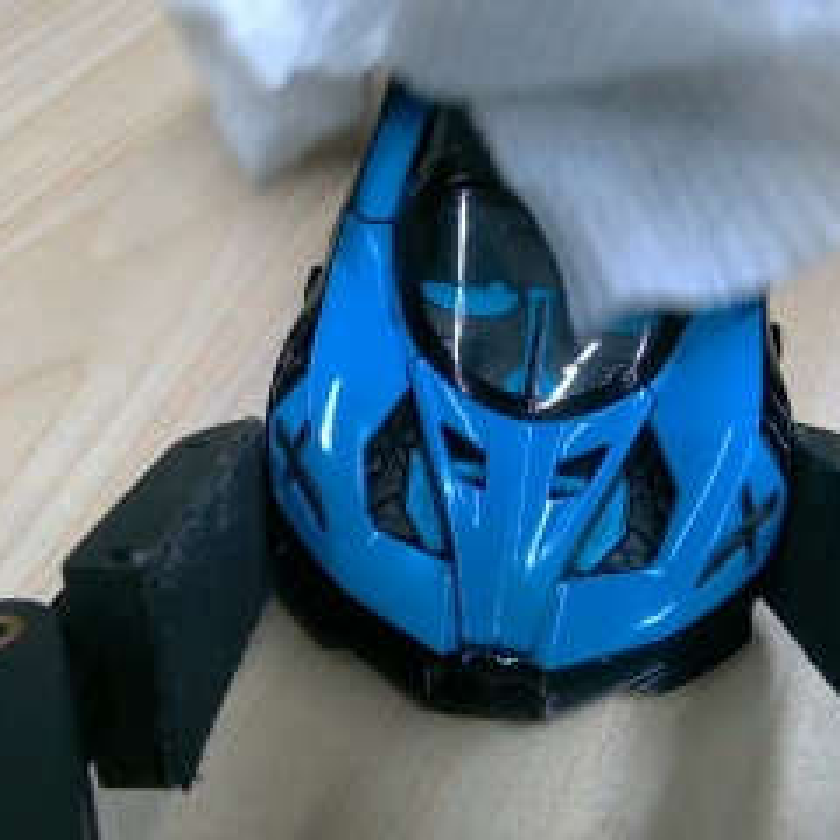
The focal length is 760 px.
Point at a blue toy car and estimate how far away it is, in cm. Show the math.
Location: (526, 495)
Edges: (288, 340), (772, 544)
Apparent span = sqrt((772 - 288)**2 + (544 - 340)**2) = 525 px
Actual span ~ 5.9 cm
Distance from the camera = focal length * actual span / apparent span = 760 * 5.9 / 525 = 8.5 cm
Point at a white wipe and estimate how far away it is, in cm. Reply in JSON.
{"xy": [719, 131], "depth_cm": 8.9}
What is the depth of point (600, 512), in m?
0.08
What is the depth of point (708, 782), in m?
0.10
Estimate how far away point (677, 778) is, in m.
0.10
